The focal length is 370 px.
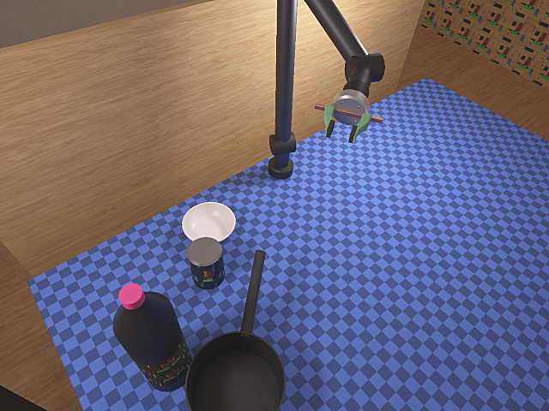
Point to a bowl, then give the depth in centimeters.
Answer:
[208, 222], 95.7 centimeters

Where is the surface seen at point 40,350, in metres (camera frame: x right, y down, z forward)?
(-0.977, 0.607, 1.541)

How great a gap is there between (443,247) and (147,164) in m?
0.813

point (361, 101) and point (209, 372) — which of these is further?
point (209, 372)

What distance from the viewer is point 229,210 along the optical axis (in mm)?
946

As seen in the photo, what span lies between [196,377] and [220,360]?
5.9 centimetres

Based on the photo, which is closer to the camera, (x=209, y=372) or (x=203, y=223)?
(x=209, y=372)

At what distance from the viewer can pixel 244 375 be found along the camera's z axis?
71.7cm

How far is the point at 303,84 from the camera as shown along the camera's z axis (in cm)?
121.8

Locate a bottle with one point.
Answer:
(152, 337)

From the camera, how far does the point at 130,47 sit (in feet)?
2.557

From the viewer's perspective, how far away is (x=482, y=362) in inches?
29.85

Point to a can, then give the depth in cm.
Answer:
[206, 263], 75.5 cm

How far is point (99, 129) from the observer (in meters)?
0.850

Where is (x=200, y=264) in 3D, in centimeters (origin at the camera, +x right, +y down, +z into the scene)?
(-15.2, 12.0, 75.4)

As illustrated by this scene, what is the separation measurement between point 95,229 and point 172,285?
348 mm

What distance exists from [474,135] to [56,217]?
51.11 inches

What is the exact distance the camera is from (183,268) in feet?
2.851

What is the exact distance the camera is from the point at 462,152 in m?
1.192

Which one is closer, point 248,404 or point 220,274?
point 248,404
